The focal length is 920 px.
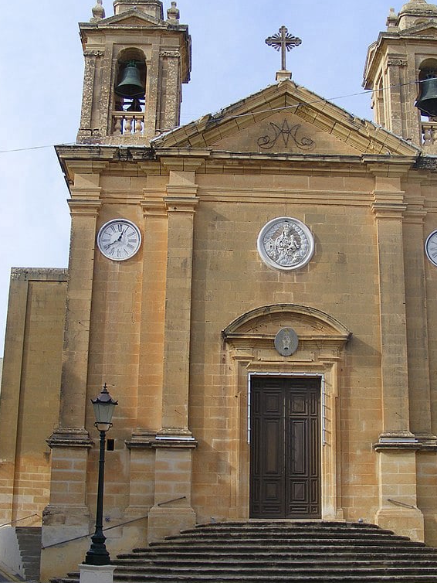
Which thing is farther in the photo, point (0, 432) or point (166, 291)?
point (0, 432)

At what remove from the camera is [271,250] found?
18.7 metres

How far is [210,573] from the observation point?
49.0ft

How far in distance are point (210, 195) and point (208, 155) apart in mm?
820

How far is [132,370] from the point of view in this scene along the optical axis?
59.3 feet

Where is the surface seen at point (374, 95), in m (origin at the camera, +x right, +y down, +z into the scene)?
(3.66, -4.61, 21.52)

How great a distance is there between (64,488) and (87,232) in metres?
5.14

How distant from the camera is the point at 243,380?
17877 mm

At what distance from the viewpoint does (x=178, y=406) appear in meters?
17.5

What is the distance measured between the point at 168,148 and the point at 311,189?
121 inches

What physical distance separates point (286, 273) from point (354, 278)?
4.61 feet

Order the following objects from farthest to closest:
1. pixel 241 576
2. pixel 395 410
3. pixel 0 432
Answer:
pixel 0 432 > pixel 395 410 > pixel 241 576

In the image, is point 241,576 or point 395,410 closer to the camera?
point 241,576

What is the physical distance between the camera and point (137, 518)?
17011 mm

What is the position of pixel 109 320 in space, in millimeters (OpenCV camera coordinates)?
(-2176, 578, 18373)

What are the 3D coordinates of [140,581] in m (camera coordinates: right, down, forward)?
(-1.27, 4.70, 14.87)

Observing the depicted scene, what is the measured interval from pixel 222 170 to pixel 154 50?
3.36 metres

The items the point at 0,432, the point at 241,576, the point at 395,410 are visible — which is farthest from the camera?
the point at 0,432

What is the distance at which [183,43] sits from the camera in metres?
20.6

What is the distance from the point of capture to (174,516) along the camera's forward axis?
1691cm

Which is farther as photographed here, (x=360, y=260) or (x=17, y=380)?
(x=17, y=380)

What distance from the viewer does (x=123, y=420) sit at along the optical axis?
17.8 meters

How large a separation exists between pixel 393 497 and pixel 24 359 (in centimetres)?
1074
